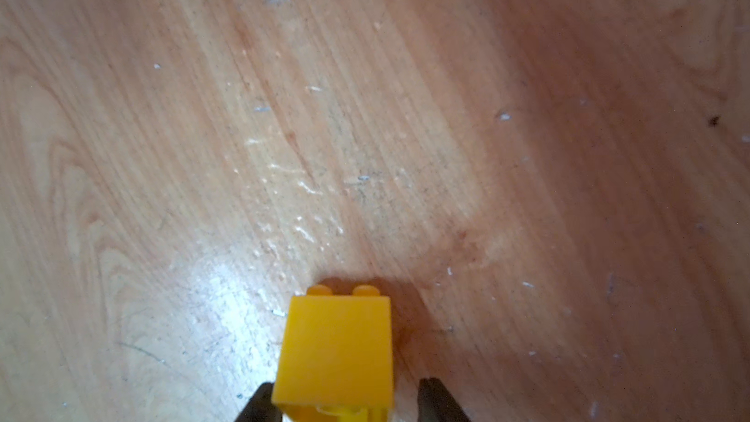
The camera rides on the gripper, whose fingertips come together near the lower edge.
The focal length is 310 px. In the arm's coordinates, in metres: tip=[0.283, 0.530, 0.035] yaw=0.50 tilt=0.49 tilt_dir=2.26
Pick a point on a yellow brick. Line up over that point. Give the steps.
Yellow brick: at (338, 358)
Going straight down, the gripper lands at: (356, 371)
Offset right in the image ≈ -0.002 m
Offset up in the image ≈ 0.016 m
Image right, in the arm's axes = (cos(yaw), sin(yaw)) = (cos(0.50), sin(0.50)) = (0.878, 0.479)
Image up, in the arm's axes = (-sin(yaw), cos(yaw)) = (-0.479, 0.878)
Move = offset right × image right + offset up × image up = -0.002 × (0.878, 0.479) + 0.016 × (-0.479, 0.878) = (-0.009, 0.013) m
Target = tip + move = (0.283, 0.530) + (-0.009, 0.013) = (0.274, 0.543) m
Length of the move = √((-0.009)² + 0.013²) = 0.016 m
Lined up to begin with (within 0.02 m)? 0.016 < 0.02, so yes
